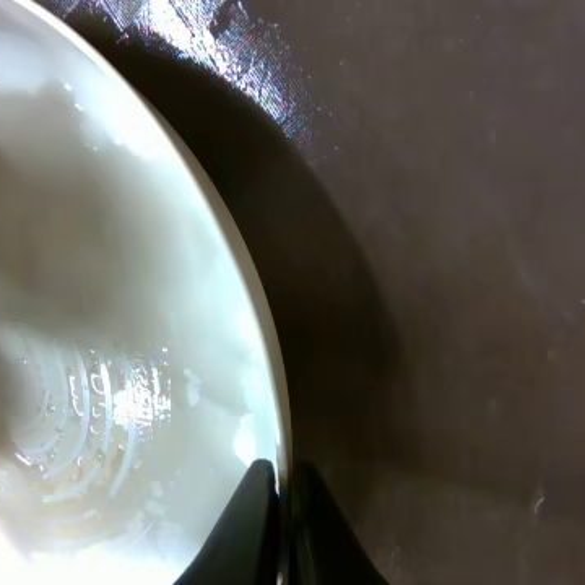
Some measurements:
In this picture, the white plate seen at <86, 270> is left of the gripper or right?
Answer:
Left
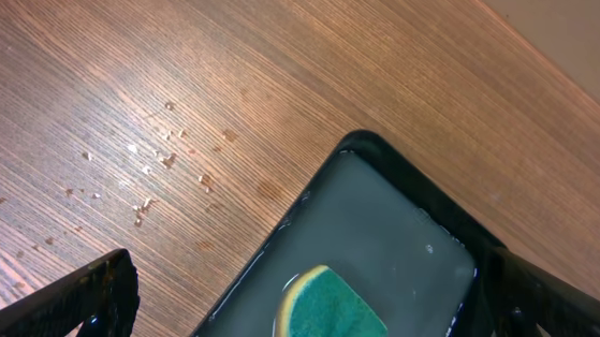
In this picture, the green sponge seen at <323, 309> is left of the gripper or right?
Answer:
Right
